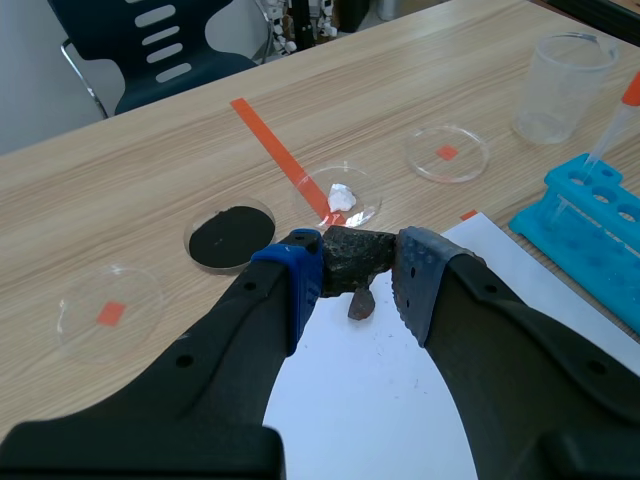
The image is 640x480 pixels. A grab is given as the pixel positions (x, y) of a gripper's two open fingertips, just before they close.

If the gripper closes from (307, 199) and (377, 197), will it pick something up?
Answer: Yes

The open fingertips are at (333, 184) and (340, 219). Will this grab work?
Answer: Yes

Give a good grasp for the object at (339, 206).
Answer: [[314, 213], [365, 191]]

